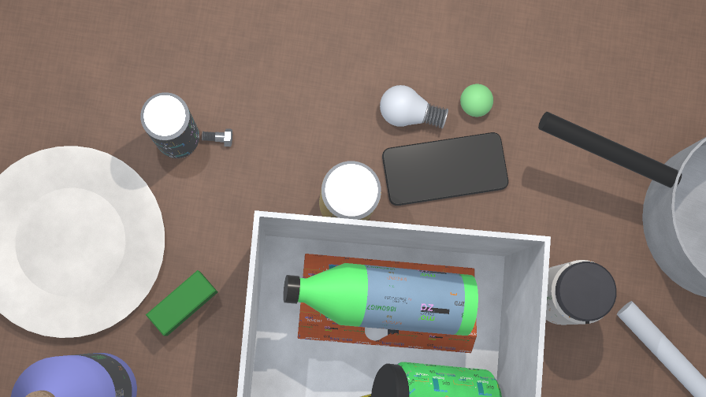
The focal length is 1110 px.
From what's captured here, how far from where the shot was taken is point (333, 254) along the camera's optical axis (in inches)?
52.18

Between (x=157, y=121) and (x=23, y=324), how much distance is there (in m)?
0.296

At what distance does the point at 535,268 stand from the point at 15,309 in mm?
599

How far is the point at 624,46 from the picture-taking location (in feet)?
4.522

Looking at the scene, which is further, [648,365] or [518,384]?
[648,365]

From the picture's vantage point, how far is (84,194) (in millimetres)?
1318

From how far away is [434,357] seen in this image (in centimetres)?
131.7

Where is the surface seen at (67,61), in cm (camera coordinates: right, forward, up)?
(-34.5, 134.0, 16.5)

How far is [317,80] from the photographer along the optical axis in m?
1.353

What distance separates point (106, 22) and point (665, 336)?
0.771 m

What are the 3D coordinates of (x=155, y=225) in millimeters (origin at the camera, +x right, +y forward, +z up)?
(-232, 1305, -32)

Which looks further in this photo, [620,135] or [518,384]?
[620,135]

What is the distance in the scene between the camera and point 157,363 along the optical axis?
130.2 cm

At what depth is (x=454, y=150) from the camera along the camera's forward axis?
4.406 ft

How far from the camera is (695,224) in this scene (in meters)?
1.351

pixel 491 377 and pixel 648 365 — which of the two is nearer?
pixel 491 377

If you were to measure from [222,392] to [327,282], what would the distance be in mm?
229

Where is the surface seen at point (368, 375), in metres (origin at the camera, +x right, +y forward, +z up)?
(0.018, 1.310, -0.209)

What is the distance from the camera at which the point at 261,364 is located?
130.5 cm

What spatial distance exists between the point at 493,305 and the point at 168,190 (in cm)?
41.4

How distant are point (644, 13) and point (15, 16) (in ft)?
2.544
